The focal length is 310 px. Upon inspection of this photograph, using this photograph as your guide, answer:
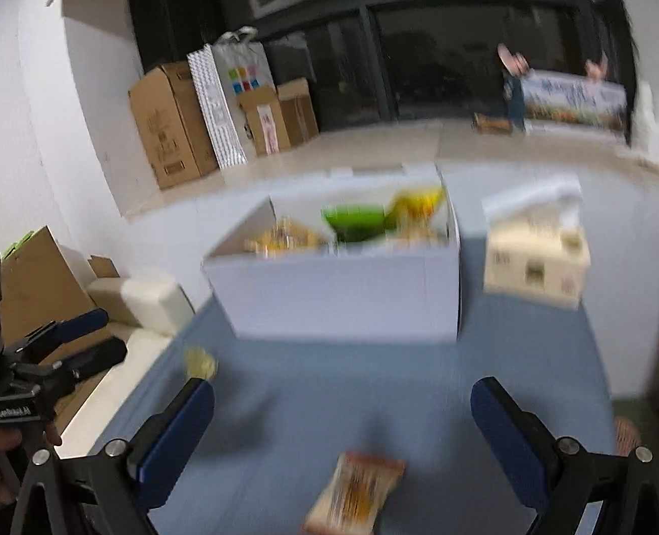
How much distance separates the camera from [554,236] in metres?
0.30

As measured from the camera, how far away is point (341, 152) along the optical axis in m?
0.66

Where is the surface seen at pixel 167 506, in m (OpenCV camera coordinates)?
(-0.165, 0.231, 0.206)

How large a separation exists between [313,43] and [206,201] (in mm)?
692

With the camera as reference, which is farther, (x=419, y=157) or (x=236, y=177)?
(x=236, y=177)

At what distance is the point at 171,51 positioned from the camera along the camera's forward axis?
91.9 cm

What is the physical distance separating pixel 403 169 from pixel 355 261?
25.7 centimetres

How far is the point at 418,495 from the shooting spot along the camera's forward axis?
0.613 ft

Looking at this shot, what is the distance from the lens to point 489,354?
0.28 meters

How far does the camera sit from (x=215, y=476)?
0.770 feet

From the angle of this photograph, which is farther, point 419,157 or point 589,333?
point 419,157

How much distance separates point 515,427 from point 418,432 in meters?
0.20

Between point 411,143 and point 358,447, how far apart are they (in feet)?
1.91

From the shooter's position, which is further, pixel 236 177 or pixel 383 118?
pixel 383 118

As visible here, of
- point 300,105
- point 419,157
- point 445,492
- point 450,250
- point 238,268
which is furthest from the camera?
point 300,105

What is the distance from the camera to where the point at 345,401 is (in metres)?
0.28

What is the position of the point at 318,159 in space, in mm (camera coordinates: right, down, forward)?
(-24, -235, 647)

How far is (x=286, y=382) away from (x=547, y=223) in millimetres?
360

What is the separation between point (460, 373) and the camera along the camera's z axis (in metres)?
0.28

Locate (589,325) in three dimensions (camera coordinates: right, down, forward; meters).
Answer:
(0.309, 0.063, 0.268)

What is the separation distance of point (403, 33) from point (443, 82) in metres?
0.21

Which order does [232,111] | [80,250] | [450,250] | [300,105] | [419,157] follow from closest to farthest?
[450,250], [419,157], [232,111], [300,105], [80,250]

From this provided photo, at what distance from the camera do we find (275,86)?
3.289ft
